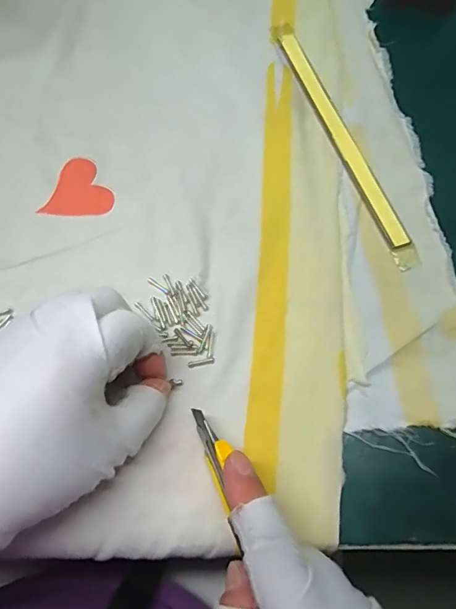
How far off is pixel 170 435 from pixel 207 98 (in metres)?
0.225

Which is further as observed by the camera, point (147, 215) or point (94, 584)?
point (94, 584)

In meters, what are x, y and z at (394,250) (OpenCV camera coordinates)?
(0.100, -0.032, 0.279)

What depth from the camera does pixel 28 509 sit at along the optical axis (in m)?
0.184

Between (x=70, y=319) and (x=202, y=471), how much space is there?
103mm

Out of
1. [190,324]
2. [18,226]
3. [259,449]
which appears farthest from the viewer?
[18,226]

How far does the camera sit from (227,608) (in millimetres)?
196

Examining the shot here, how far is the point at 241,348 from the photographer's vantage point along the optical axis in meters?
0.258

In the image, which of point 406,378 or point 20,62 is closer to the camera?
point 406,378

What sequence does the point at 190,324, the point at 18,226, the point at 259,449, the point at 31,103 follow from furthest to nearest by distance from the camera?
the point at 31,103 > the point at 18,226 > the point at 190,324 > the point at 259,449

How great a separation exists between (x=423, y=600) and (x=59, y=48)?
1.362 meters

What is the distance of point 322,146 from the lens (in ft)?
0.995

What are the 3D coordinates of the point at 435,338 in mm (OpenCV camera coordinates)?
(115, 19, 258)

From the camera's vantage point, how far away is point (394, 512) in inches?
9.10

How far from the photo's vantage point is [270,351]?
0.846 ft

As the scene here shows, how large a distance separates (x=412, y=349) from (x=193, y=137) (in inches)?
7.61

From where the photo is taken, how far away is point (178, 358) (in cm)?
26.0

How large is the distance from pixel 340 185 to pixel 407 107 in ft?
0.253

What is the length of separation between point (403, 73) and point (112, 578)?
41.9cm

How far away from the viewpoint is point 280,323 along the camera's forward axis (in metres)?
0.263

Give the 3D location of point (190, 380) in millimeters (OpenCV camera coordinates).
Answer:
(-21, 42, 255)

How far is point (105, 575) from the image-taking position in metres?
0.349

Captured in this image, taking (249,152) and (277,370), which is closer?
(277,370)
